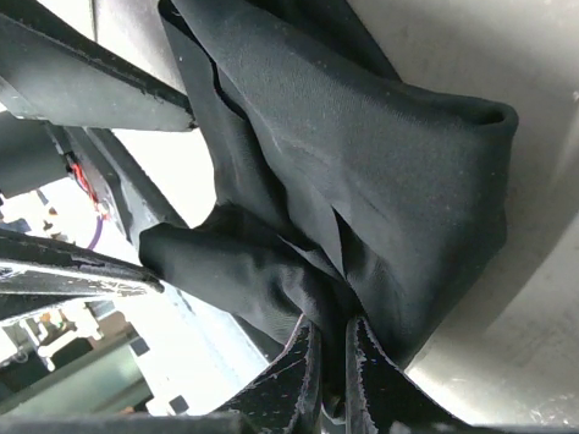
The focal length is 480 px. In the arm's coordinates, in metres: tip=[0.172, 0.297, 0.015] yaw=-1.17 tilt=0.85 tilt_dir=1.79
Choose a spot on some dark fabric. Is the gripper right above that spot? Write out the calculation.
Dark fabric: at (359, 180)
Spot straight below the gripper: (354, 311)
Error right in the picture ≈ 0.016 m
Error up in the picture ≈ 0.064 m
Picture right, in the arm's axes = (cos(yaw), sin(yaw)) = (cos(-1.17), sin(-1.17)) = (0.390, -0.921)
Picture up, in the arm's axes = (-sin(yaw), cos(yaw)) = (0.921, 0.390)
Move = error right · picture right + error up · picture up = 0.016 · (0.390, -0.921) + 0.064 · (0.921, 0.390) = (0.065, 0.010) m
Goal = tip + move = (0.172, 0.297) + (0.065, 0.010) = (0.237, 0.307) m
Length of the move = √(0.065² + 0.010²) = 0.066 m
Lined up (within 0.02 m)? 0.066 ≥ 0.02, so no
